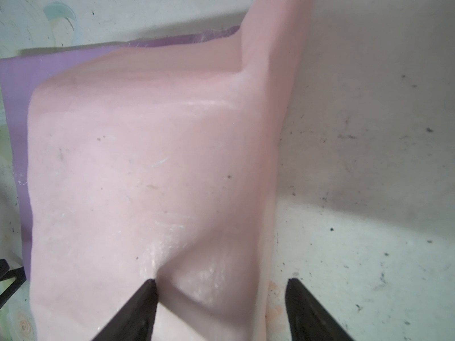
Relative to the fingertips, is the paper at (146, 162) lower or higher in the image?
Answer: Higher
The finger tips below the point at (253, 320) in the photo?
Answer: No
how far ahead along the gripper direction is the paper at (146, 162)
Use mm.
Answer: Around 18 mm
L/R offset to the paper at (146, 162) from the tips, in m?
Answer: 0.032 m to the left
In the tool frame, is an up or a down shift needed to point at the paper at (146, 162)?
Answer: Up
